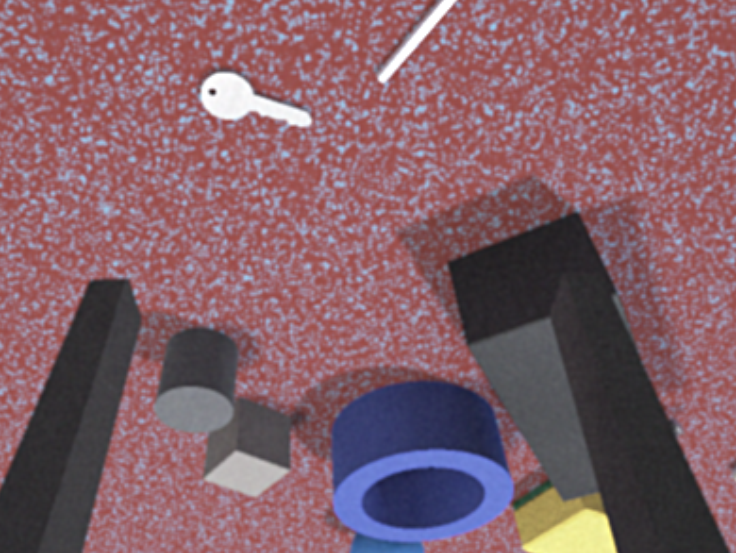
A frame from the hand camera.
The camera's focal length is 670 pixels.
[request] Report the point-to-point distance between the box at (x=525, y=342) and the cube at (x=250, y=450). In inches, please. Tell me briefly.
[reply] Straight line: 7.1 inches.
[request] Would you say the spot at (x=331, y=231) or the cube at (x=250, y=450) is farther from the camera? Tell me briefly.
[reply] It's the cube at (x=250, y=450).
[request] Where along the depth axis is the box at (x=525, y=342), counting from the camera, in inches? Tell me briefly.
[reply] I'd say 12.1 inches.
[request] Please report the distance between the lens and the cylinder at (x=197, y=380). In inches, please. Tell me briefly.
[reply] Its depth is about 13.5 inches.
[request] please estimate depth for the spot at (x=333, y=327)
In inches, please. Tell me briefly.
[reply] The camera is 14.8 inches from the spot at (x=333, y=327).
